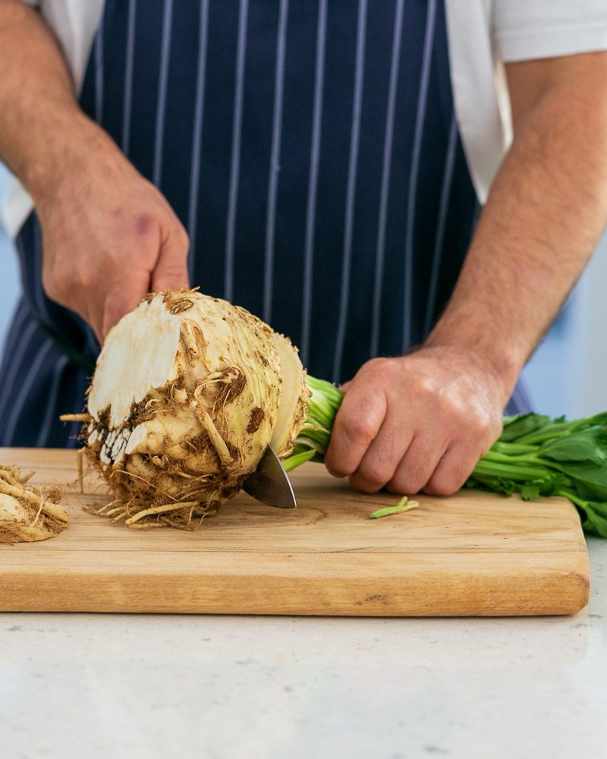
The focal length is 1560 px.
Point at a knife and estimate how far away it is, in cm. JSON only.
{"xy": [271, 483], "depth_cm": 81.9}
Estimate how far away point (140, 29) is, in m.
0.998
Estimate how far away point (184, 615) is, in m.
0.709
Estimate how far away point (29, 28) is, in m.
1.003
